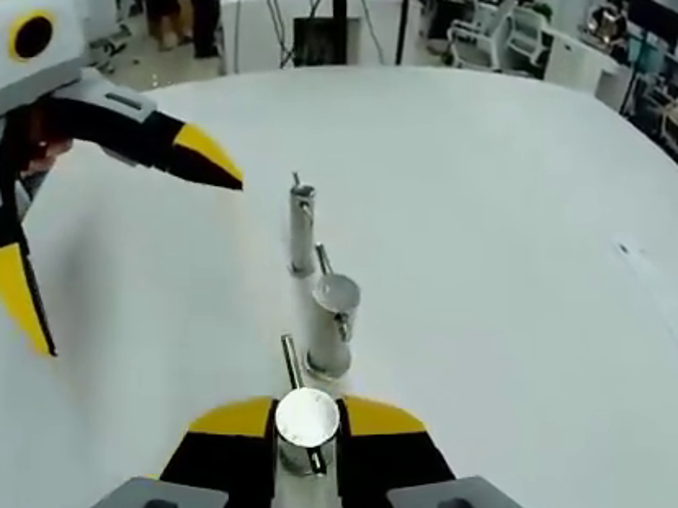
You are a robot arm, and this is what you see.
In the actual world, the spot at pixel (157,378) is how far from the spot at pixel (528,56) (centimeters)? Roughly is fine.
Looks like 399 cm.
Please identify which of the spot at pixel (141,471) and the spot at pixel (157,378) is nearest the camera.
Going with the spot at pixel (141,471).
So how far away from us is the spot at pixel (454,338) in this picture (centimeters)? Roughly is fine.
That's 20 cm.
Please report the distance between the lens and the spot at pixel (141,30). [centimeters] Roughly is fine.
Around 344 cm.
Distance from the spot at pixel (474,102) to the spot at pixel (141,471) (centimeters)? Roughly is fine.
They're about 58 cm apart.
